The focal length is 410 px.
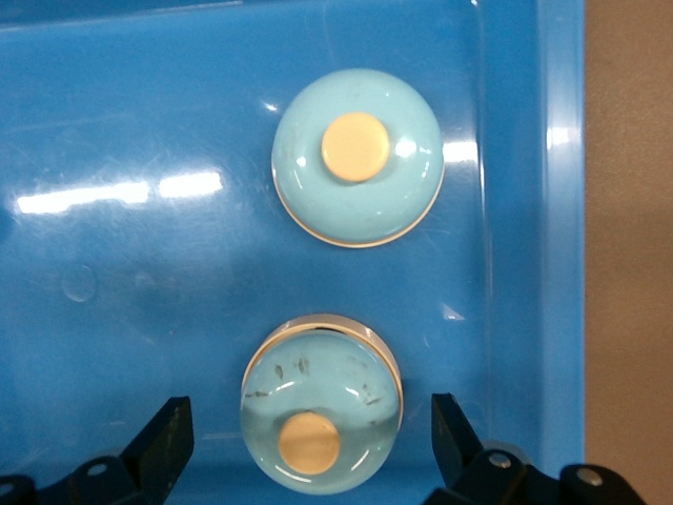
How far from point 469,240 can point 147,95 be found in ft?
0.47

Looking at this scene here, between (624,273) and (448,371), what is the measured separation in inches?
3.14

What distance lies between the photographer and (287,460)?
0.423ft

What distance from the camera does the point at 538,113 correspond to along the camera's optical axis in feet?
0.42

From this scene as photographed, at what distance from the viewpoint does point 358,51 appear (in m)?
0.16

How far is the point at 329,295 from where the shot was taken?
16.6 cm

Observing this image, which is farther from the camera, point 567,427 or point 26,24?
point 26,24

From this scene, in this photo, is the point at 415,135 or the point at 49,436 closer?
the point at 415,135

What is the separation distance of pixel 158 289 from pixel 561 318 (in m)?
0.15

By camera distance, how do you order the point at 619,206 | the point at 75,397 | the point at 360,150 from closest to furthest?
the point at 360,150, the point at 619,206, the point at 75,397

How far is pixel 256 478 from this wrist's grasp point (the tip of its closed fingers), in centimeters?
4.7

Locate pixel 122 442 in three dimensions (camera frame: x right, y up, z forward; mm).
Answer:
(-97, -84, 180)

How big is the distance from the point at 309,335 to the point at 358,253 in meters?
0.04

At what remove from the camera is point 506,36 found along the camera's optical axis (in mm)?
139

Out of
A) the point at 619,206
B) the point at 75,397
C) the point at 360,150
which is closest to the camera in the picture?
the point at 360,150

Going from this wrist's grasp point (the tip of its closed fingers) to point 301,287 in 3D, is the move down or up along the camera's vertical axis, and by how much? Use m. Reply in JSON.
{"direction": "up", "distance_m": 0.046}

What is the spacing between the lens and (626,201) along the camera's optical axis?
0.16 meters

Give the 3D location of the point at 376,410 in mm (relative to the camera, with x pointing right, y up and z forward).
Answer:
(12, -51, 133)

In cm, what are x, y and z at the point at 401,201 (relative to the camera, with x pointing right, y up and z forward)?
(1.9, 1.6, 12.6)

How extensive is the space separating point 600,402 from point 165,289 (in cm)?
18.6

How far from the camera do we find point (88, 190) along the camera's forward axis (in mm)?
169

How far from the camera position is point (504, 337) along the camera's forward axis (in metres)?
0.15

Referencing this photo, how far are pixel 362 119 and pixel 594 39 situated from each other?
0.11 meters

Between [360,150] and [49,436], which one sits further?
[49,436]

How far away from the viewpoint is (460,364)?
0.16 metres

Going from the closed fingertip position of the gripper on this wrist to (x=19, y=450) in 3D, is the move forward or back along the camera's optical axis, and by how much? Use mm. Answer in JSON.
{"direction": "forward", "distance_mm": 20}

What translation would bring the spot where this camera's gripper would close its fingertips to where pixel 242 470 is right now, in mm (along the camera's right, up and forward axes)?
(-31, -35, 13)
